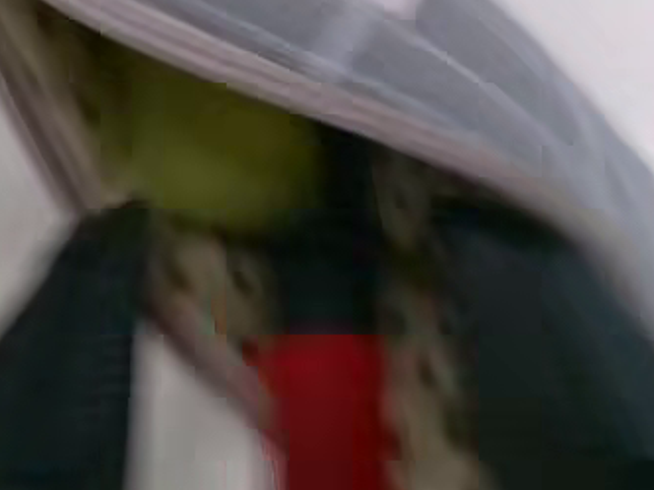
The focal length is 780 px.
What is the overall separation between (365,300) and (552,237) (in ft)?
0.10

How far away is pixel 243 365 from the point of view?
0.416 ft

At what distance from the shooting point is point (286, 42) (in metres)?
0.10

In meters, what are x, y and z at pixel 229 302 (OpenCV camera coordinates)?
(-0.016, 0.009, 0.125)

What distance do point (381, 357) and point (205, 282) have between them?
0.096 feet

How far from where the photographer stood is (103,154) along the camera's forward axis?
0.373 ft

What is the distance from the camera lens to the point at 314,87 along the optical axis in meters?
0.09

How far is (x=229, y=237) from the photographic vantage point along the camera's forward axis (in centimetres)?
12.2

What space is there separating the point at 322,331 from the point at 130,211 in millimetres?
34

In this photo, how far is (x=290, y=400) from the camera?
0.11 metres

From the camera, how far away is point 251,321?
0.413 feet

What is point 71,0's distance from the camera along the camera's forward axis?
0.08 metres

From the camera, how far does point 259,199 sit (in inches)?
4.68

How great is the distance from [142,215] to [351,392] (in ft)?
0.13

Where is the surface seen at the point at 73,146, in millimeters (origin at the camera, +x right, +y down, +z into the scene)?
(-38, -15, 112)

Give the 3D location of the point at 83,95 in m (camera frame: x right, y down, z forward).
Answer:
(-0.035, -0.021, 0.107)
